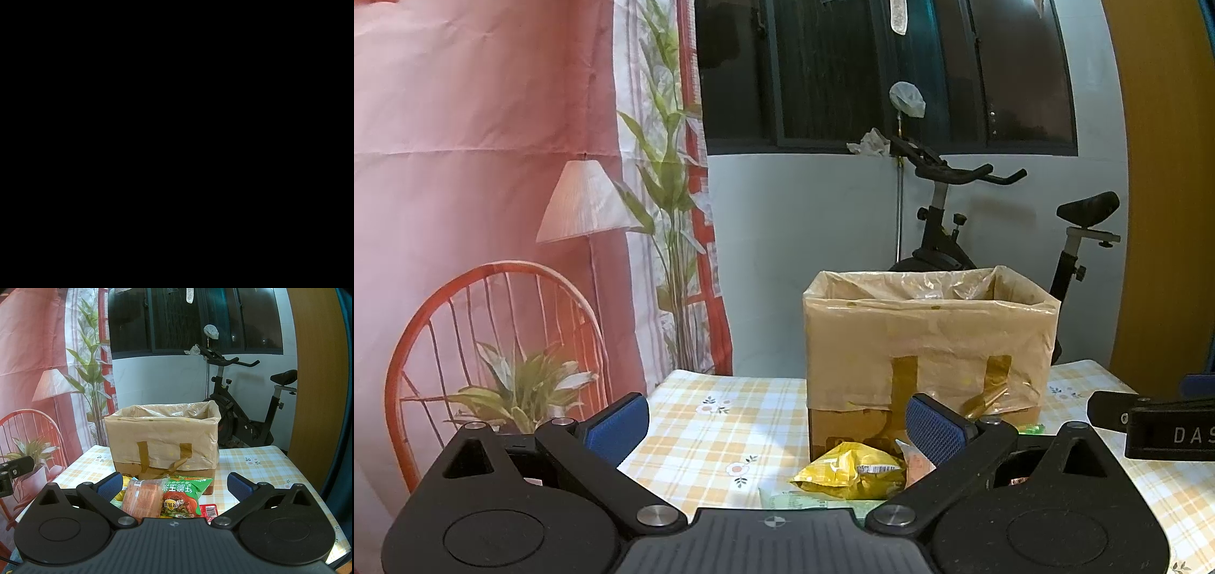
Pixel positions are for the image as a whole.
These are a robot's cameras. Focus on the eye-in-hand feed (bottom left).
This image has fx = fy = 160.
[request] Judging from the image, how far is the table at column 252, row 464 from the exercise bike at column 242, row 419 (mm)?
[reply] 843 mm or so.
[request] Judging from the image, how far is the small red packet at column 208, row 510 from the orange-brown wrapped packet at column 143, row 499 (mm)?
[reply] 167 mm or so.
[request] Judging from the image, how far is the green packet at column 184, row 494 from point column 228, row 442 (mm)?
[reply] 1397 mm or so.
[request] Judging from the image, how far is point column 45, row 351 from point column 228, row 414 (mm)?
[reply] 1420 mm or so.
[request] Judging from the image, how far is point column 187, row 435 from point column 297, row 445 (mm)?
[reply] 704 mm or so.
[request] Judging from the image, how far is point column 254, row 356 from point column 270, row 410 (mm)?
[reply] 591 mm or so.
